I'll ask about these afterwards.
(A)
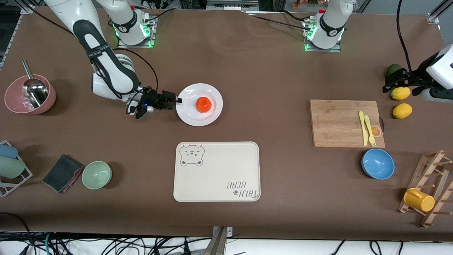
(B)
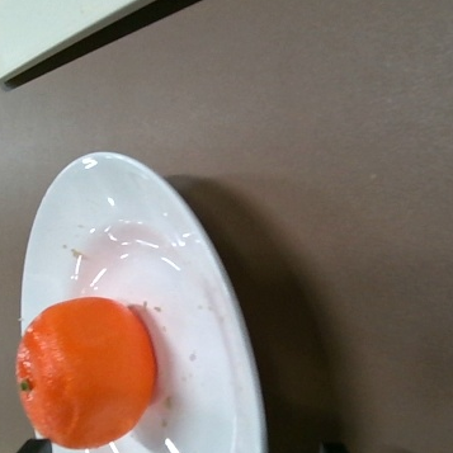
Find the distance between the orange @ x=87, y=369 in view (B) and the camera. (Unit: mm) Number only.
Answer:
222
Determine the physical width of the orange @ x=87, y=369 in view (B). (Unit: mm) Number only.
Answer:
70
